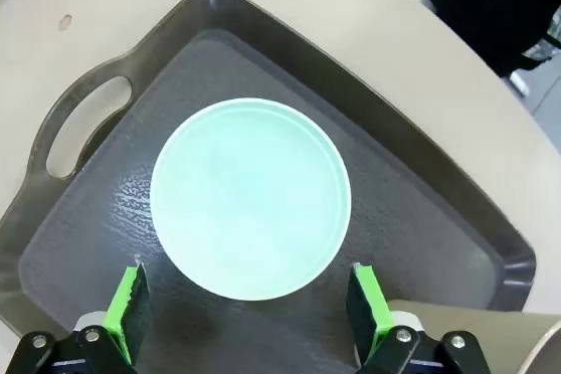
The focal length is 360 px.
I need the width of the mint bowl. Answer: Approximately 11.2 centimeters
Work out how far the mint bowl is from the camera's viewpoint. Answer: Approximately 20.5 centimeters
